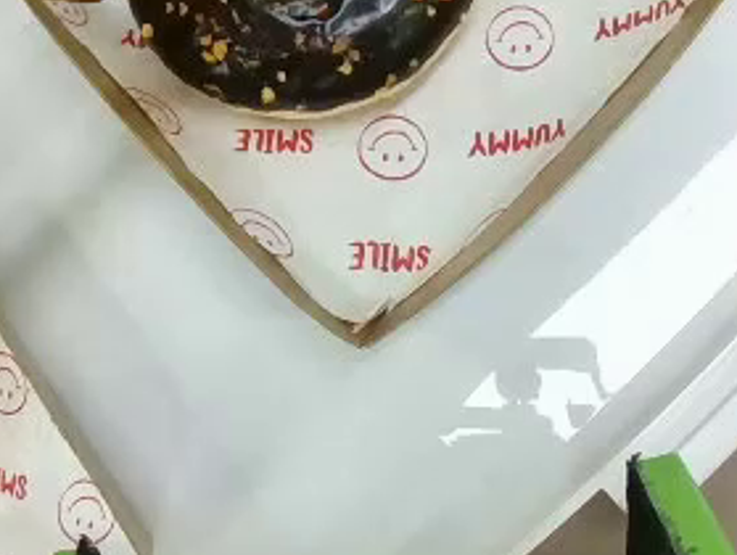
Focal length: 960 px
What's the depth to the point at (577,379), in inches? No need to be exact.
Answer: 9 inches
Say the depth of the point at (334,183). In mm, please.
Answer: 236 millimeters
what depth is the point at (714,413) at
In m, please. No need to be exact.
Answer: 0.21 meters
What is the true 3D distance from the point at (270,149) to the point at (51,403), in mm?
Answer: 92 millimeters
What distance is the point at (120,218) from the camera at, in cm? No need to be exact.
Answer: 25 centimeters
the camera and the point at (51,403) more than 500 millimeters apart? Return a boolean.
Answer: False
